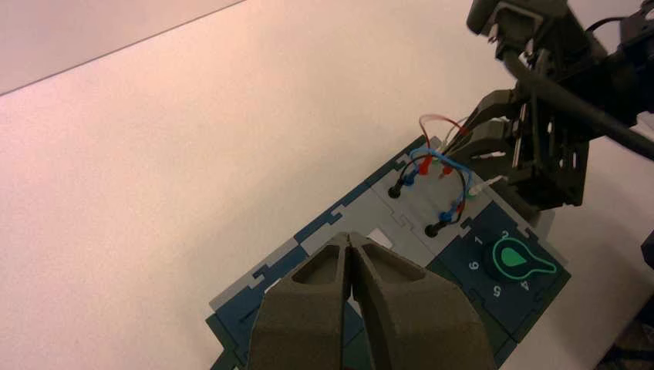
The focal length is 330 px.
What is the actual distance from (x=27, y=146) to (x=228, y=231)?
0.291 metres

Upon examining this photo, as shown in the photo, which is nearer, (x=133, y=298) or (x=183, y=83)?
(x=133, y=298)

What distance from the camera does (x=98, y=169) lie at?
42.7cm

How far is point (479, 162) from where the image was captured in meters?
0.294

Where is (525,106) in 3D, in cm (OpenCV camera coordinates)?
(14.9, -5.9, 24.8)

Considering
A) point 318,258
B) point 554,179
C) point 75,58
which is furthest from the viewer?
point 75,58

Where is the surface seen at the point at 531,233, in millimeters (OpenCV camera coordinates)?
(222, 51, 356)

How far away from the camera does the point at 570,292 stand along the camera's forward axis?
0.422 m

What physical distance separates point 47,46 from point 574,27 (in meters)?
0.626

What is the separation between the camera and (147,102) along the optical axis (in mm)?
473

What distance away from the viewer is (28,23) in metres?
0.476

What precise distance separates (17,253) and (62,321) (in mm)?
101

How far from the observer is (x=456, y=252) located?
340 millimetres

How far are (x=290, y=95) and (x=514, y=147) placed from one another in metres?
0.333

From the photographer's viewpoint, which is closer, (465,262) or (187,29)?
(465,262)

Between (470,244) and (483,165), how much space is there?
0.097m

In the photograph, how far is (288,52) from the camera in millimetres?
531

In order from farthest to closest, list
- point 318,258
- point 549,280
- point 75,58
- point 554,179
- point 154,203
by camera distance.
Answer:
point 75,58, point 154,203, point 549,280, point 554,179, point 318,258

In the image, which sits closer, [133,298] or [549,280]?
[549,280]

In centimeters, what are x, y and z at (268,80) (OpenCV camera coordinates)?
(-8.8, -16.0, 50.7)

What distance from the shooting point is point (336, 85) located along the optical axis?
51.5 cm

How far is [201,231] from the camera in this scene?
0.409 meters

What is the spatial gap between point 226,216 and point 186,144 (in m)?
0.120
